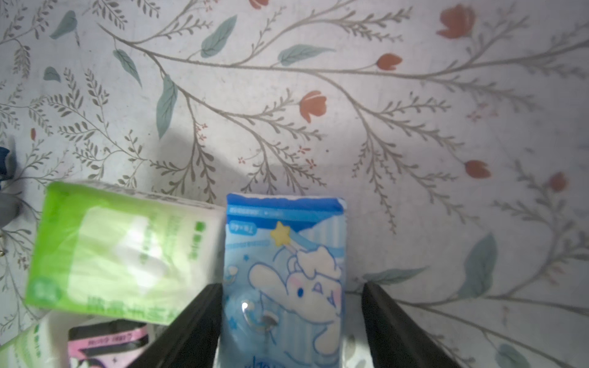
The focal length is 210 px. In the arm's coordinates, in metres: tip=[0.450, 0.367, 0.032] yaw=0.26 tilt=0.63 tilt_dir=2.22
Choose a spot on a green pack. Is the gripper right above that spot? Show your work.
Green pack: at (127, 254)
Where the gripper would land: (299, 287)
Gap right in the image: about -0.072 m
Gap up in the image: about 0.018 m
Image right, in the arm's axes = (cos(yaw), sin(yaw)) = (cos(0.26), sin(0.26)) = (0.966, 0.257)
Image up, in the arm's axes = (-sin(yaw), cos(yaw)) = (-0.257, 0.966)
Move = gap right * image right + gap up * image up = -0.072 * (0.966, 0.257) + 0.018 * (-0.257, 0.966) = (-0.074, -0.001) m
New position = tip + move = (0.450, 0.367) + (-0.074, -0.001) = (0.376, 0.366) m
Length of the move = sqrt((-0.074)^2 + (-0.001)^2) = 0.074 m
Lined up (within 0.02 m)? 0.074 >= 0.02, so no
